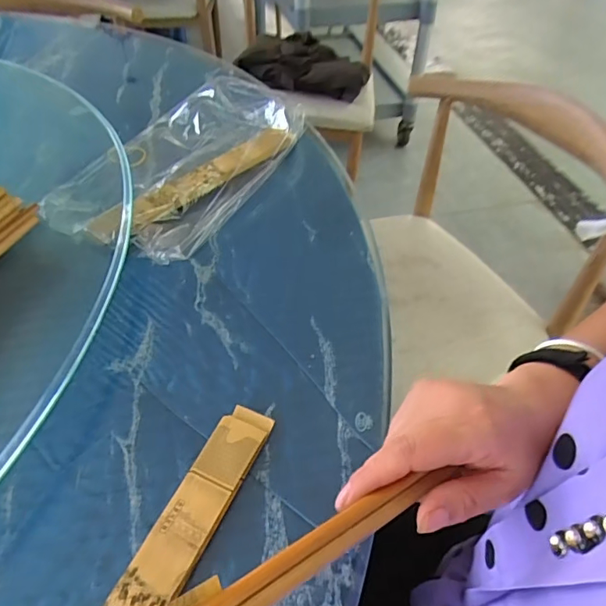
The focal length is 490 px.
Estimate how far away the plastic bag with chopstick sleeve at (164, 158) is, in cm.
53.5
